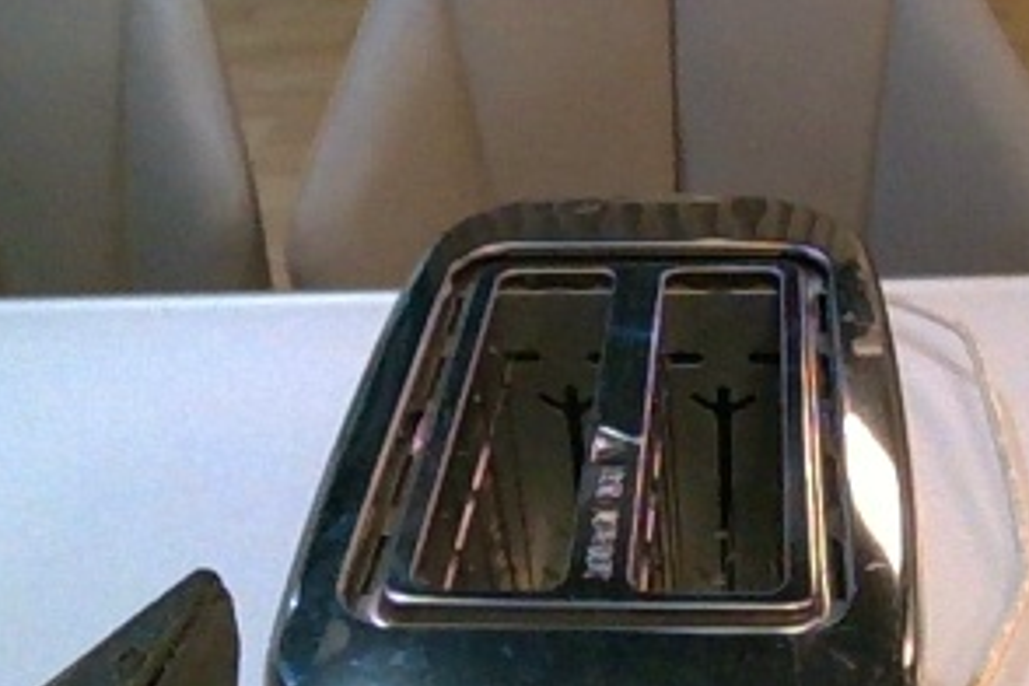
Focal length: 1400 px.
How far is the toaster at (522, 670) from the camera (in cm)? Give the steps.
True size ≈ 14.2 cm
Opposite edges: (271, 670), (915, 670)
Apparent size = 915 − 271 = 644 px
Distance = focal length × true size / apparent size = 1400 × 14.2 / 644 = 30.9 cm
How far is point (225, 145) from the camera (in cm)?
88.9
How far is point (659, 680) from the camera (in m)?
0.298
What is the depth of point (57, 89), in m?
0.945
